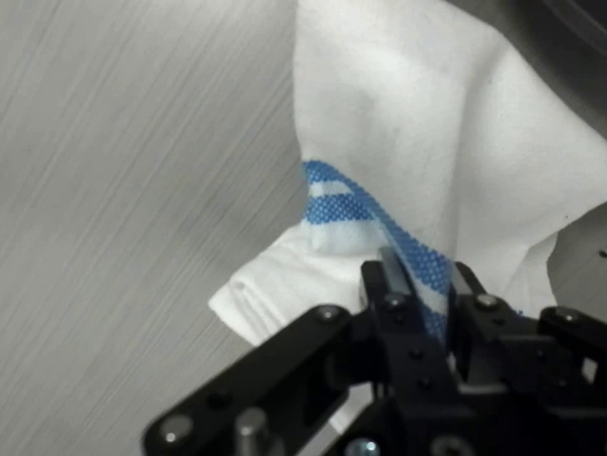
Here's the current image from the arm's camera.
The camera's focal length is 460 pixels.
Query: How far into the scene is the point at x=102, y=134, counting from the camera? In inches, please. Return JSON.
Result: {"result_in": 9.2}
Query: how far apart the tea towel near x=385, y=114 and the point at x=232, y=51
In inches, please. Return JSON.
Result: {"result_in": 3.6}
Query: Would you say the point at x=596, y=63 or the point at x=585, y=201 is farther from the camera? Return JSON.
Result: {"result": "point at x=596, y=63"}
Query: whats closer to the camera the point at x=554, y=384 or the tea towel near x=385, y=114
Return JSON.
Result: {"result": "point at x=554, y=384"}
Query: Quick one: the point at x=232, y=51 or the point at x=505, y=99, which is farther out from the camera? Return JSON.
Result: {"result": "point at x=232, y=51"}
